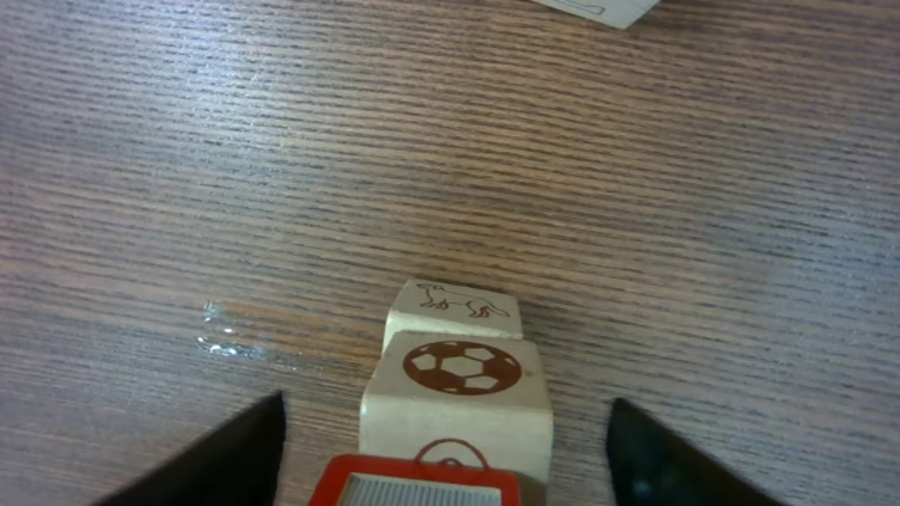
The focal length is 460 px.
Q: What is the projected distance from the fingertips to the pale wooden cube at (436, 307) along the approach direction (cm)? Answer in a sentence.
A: The fingertips would draw level with the pale wooden cube at (436, 307) after a forward move of 2.2cm.
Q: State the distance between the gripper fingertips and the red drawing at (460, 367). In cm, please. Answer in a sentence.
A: The red drawing at (460, 367) lies roughly 1.6cm from the fingertips.
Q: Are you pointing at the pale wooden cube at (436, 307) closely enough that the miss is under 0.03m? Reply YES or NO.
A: YES
